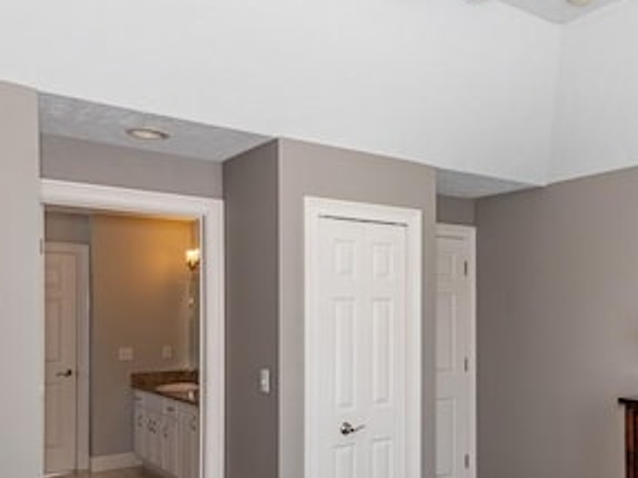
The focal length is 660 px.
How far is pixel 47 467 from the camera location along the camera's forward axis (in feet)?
20.2

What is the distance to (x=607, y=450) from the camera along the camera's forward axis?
3.80 m

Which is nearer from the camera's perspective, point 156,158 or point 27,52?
point 27,52

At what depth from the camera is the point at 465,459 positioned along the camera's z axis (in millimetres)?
4831

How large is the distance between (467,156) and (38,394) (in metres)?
2.57

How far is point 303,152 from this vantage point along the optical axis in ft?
11.6

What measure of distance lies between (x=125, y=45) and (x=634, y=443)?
3.02m

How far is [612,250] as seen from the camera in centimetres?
389

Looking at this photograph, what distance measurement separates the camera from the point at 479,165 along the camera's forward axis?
158 inches

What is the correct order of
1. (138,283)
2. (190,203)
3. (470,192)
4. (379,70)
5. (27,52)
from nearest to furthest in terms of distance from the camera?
(27,52)
(379,70)
(190,203)
(470,192)
(138,283)

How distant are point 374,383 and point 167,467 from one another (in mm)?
2709

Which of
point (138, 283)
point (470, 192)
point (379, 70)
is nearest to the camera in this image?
point (379, 70)

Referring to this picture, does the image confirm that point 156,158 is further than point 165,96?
Yes

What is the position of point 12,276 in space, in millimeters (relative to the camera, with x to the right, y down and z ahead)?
(-1197, 164, 2868)

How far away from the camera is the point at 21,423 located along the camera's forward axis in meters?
2.83

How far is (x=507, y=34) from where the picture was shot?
134 inches

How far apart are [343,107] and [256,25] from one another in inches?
26.3

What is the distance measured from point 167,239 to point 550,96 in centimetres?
422

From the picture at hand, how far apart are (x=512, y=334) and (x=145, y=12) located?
3152mm

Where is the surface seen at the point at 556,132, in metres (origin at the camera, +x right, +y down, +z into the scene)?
(1.52, -0.68, 4.03)

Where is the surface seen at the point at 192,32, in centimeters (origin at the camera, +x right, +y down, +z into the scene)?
(-50, -85, 291)

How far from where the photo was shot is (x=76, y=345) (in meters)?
6.46
